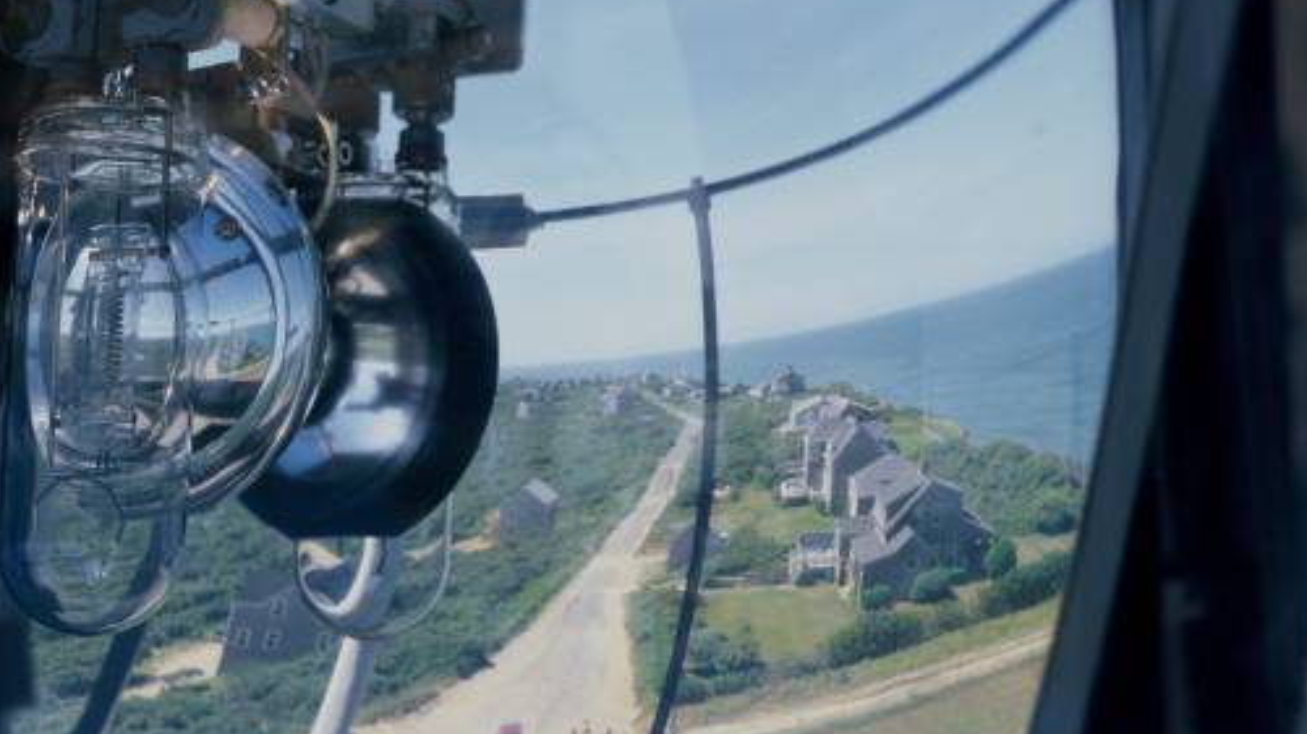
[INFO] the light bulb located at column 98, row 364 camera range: 91.1 cm.
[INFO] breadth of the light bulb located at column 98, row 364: 7.1 cm.
